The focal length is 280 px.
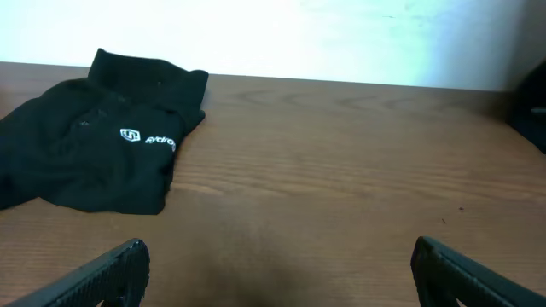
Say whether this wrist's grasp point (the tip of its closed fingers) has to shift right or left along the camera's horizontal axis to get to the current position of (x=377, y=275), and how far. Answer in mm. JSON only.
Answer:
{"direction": "right", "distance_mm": 97}

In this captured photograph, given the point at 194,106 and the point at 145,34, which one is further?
the point at 145,34

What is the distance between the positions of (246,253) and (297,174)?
13.1 cm

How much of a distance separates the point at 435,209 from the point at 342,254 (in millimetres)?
144

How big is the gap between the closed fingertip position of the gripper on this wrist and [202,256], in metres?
0.190

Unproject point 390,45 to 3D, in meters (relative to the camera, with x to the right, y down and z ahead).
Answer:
(0.245, -0.232, 0.588)

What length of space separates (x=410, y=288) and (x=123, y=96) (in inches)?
17.22

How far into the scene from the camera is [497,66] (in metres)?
0.632

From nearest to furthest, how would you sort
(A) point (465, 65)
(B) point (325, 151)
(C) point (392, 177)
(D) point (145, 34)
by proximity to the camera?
1. (C) point (392, 177)
2. (B) point (325, 151)
3. (D) point (145, 34)
4. (A) point (465, 65)

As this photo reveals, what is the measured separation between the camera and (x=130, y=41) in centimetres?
54.8

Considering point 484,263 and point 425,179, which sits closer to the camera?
point 484,263

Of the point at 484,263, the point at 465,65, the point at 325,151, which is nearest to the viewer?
the point at 484,263

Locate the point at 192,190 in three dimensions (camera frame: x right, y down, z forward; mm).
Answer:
(-98, 43, 326)

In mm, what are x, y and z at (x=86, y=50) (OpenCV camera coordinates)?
(-383, -209, 555)

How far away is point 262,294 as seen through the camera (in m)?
0.237

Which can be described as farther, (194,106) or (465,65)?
(465,65)

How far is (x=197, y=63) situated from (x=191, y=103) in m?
0.192

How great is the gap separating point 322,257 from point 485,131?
425 mm

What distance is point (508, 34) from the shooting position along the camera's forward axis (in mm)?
592

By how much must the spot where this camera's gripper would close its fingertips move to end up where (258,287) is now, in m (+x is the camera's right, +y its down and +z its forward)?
(-0.014, 0.084, 0.147)

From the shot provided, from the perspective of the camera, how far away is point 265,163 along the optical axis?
376 millimetres

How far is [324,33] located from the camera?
563 millimetres

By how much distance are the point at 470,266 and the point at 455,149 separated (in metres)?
0.443

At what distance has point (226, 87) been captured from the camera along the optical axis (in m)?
0.550

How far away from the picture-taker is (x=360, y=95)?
57.1 centimetres

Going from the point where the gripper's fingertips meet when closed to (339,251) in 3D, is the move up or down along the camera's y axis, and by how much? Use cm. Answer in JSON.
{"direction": "down", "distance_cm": 6.4}

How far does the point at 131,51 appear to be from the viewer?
0.560 meters
